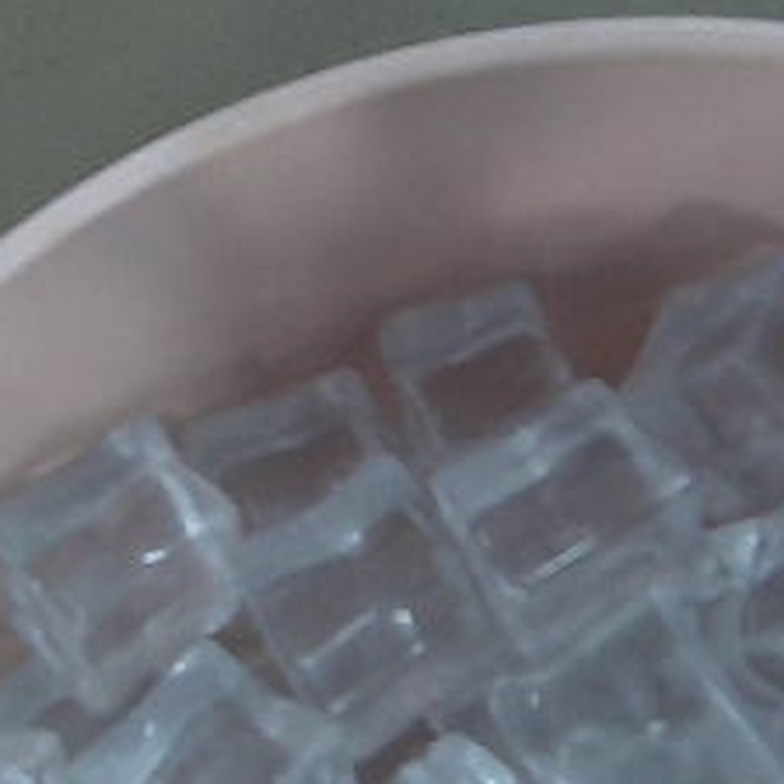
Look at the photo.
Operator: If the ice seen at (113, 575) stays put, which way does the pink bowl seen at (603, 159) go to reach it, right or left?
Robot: Left
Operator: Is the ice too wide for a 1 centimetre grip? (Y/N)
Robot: Y
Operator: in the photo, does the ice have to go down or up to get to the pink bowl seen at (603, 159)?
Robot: Up
